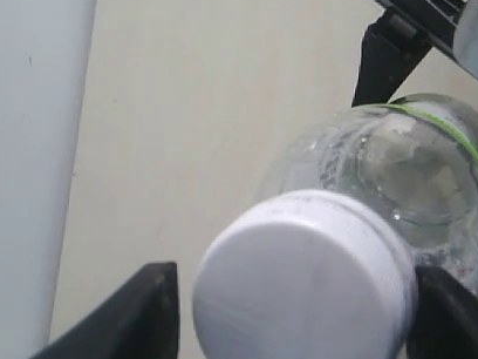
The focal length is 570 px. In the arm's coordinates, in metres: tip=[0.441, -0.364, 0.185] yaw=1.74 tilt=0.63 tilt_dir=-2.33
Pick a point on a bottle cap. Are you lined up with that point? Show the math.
Bottle cap: at (307, 334)
Spot straight below the gripper: (300, 307)
Gap right in the picture ≈ 0.008 m
Gap up in the picture ≈ -0.002 m
Picture right, in the arm's axes = (cos(yaw), sin(yaw)) = (cos(1.74), sin(1.74)) = (-0.168, 0.986)
Picture up, in the arm's axes = (-sin(yaw), cos(yaw)) = (-0.986, -0.168)
Move = gap right · picture right + gap up · picture up = 0.008 · (-0.168, 0.986) + (-0.002) · (-0.986, -0.168) = (0.001, 0.008) m
Goal = tip + move = (0.441, -0.364) + (0.001, 0.008) = (0.442, -0.356) m
Length of the move = √(0.001² + 0.008²) = 0.008 m
Lined up (within 0.02 m)? 0.008 < 0.02, so yes
